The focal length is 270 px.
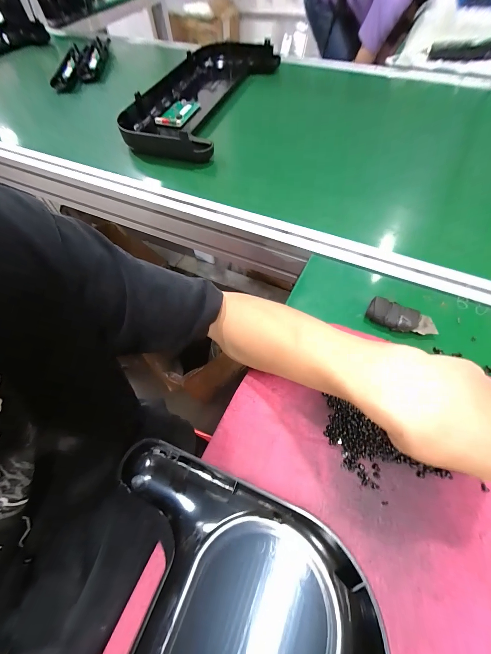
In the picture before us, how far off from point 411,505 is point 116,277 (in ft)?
1.005

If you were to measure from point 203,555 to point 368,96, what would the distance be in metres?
0.919

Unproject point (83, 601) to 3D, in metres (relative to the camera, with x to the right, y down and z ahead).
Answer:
(-0.194, 0.329, 0.322)

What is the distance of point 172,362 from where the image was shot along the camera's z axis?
1053 millimetres

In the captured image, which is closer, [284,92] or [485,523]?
[485,523]

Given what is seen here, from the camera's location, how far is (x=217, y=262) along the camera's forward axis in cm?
49.9

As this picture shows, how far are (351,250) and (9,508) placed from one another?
47.1 centimetres

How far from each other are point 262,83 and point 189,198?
0.499 m

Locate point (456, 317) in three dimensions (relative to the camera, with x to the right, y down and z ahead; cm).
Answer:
(24.2, -1.1, 31.0)

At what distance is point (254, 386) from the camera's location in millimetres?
276

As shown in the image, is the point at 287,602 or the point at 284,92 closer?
the point at 287,602

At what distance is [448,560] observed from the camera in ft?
0.656

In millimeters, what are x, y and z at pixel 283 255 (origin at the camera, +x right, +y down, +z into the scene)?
(58, -108, 411)

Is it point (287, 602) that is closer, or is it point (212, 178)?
point (287, 602)

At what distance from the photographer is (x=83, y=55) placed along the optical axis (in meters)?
0.806

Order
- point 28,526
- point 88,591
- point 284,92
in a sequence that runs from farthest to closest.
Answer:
point 284,92 > point 88,591 > point 28,526

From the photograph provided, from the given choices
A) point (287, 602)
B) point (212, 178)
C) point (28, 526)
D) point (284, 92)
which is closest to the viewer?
point (287, 602)

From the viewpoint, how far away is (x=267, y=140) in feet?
2.938

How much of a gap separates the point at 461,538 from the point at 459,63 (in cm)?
98.0

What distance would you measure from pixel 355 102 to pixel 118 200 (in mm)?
633

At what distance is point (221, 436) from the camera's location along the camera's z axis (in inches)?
9.84

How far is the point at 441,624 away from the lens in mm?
184

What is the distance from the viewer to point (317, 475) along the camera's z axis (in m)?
0.232
